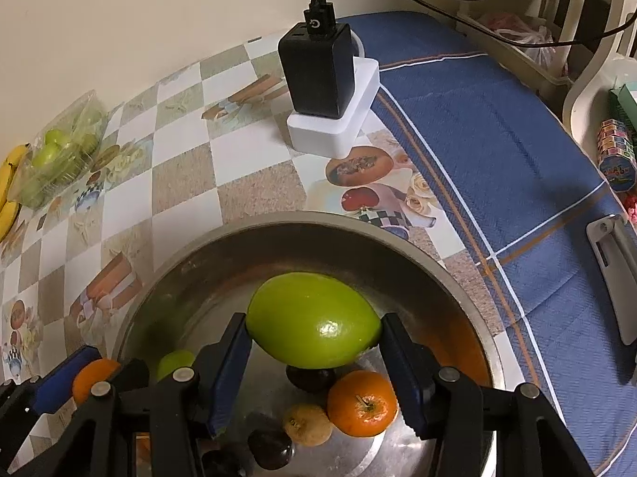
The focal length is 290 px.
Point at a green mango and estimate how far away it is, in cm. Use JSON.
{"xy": [314, 327], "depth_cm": 9.6}
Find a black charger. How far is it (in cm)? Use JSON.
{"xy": [320, 69], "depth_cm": 15.7}
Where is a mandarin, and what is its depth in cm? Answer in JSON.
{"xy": [362, 403], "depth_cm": 12.2}
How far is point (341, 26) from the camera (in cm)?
14.7
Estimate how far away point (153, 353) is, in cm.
16.2
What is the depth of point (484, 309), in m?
0.154
